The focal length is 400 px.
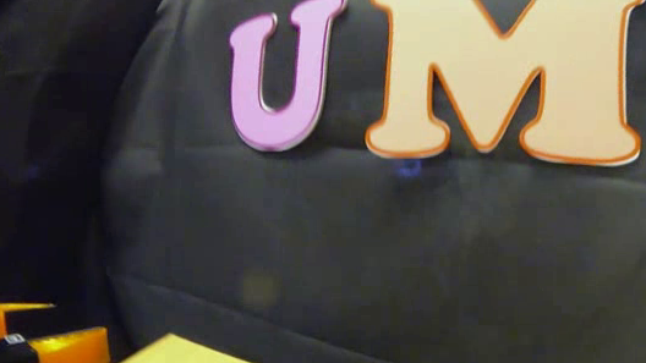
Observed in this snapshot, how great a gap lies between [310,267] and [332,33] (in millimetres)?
417

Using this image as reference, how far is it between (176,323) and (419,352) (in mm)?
548

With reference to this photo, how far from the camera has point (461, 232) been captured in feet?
1.628

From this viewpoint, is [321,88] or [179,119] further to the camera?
[179,119]

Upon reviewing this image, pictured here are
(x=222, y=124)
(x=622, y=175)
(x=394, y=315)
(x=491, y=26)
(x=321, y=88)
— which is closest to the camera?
(x=622, y=175)

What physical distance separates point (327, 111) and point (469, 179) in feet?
0.818

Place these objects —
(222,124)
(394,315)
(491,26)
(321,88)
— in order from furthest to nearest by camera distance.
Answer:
(222,124), (321,88), (394,315), (491,26)

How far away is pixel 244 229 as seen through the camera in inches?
27.27

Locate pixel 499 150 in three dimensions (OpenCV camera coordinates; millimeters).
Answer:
(214, -50, 471)

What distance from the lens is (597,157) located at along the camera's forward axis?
396 mm

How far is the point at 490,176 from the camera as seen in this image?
0.478 meters

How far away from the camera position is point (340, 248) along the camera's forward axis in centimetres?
60.2

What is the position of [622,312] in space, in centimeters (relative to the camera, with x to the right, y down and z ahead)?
(35.0, 16.4, 35.5)

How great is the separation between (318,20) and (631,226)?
1.908ft

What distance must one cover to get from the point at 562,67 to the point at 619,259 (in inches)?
11.14

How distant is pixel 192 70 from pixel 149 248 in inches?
16.02

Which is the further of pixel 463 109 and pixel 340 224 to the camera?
pixel 340 224

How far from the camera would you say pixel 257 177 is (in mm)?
682

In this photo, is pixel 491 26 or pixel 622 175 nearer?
pixel 622 175

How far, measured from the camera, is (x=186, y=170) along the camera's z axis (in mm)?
759

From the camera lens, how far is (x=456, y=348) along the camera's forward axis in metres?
0.488

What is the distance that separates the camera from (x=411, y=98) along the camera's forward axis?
1.756ft

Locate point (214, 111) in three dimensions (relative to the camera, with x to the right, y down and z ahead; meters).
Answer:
(-0.213, -0.157, 0.737)
